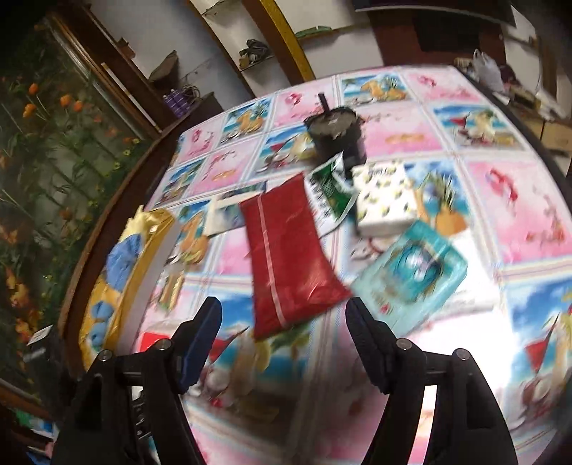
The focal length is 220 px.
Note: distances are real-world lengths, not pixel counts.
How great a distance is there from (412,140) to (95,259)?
49.03 inches

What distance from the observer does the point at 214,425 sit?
142mm

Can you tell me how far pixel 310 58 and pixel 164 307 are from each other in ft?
5.054

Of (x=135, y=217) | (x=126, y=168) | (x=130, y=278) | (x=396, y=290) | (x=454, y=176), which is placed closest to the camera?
(x=396, y=290)

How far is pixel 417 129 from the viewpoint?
227 mm

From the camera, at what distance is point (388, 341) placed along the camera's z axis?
0.074 metres

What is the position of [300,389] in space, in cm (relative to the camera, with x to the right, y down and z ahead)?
(1.3, 11.1, 14.0)

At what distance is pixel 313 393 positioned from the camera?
0.440 feet

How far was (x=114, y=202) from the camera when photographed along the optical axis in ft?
2.941

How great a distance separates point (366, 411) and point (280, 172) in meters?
0.282

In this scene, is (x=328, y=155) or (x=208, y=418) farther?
(x=328, y=155)

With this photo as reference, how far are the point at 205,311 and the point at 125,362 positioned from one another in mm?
47

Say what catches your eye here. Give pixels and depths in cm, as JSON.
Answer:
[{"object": "red pouch", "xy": [286, 257], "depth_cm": 18.0}, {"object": "teal packet", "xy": [414, 272], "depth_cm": 12.6}]

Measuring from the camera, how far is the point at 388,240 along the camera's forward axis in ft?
0.571

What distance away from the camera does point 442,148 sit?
0.194 meters

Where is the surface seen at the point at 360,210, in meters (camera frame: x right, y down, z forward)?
(0.064, -0.026, 0.175)

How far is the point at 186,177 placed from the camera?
44.2 cm

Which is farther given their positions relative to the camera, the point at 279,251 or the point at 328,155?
the point at 328,155
